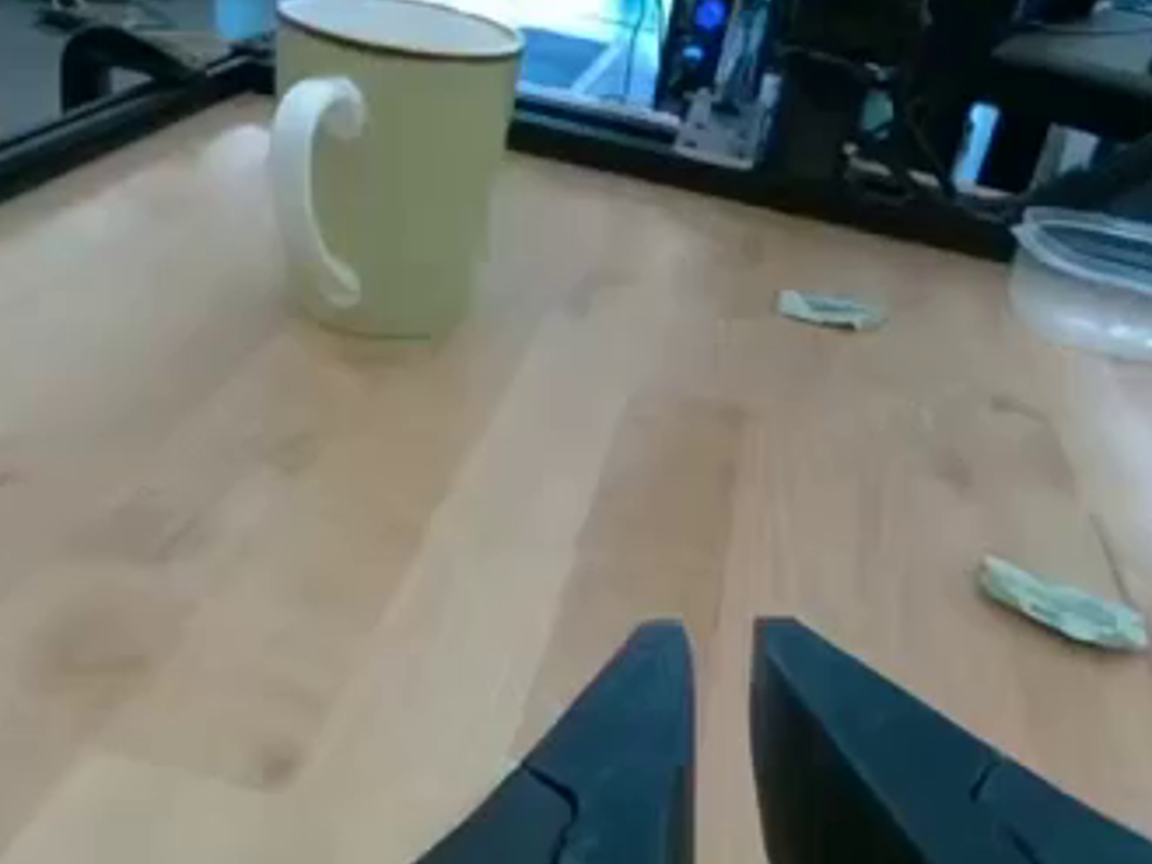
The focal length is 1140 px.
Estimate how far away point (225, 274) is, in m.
0.49
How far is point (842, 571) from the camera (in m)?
0.38
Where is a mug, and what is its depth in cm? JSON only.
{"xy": [400, 71], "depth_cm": 40.0}
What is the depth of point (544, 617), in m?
0.33
